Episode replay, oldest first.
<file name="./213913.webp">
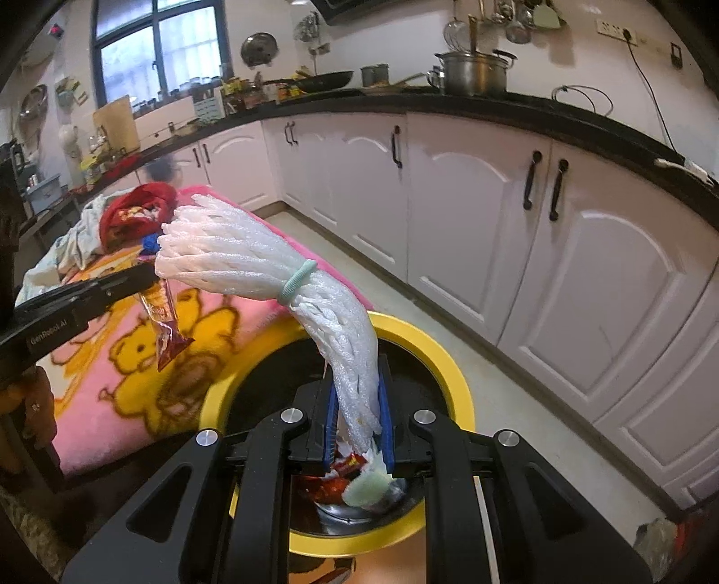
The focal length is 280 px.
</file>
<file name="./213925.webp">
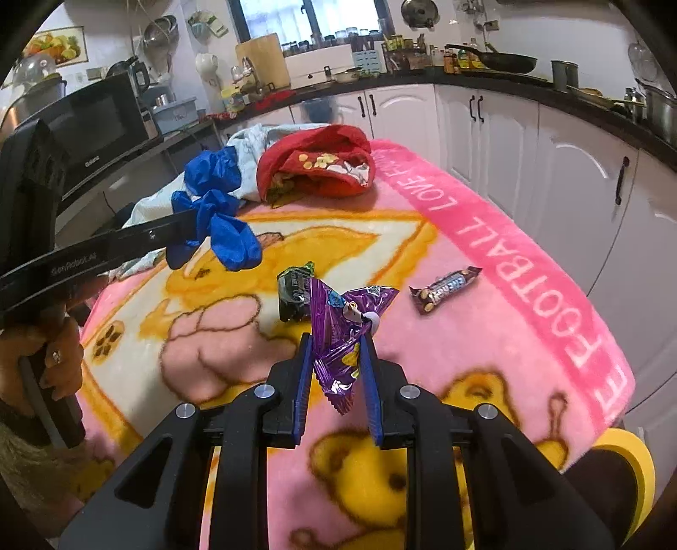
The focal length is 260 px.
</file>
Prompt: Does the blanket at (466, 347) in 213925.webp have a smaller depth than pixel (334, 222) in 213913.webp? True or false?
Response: true

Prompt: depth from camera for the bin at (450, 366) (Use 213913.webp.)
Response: 0.259 m

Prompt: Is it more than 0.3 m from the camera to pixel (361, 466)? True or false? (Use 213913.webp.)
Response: true

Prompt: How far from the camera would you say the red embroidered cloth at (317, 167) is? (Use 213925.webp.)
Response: 0.368 m

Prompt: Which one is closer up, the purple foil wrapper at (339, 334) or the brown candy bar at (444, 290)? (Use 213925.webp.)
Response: the purple foil wrapper

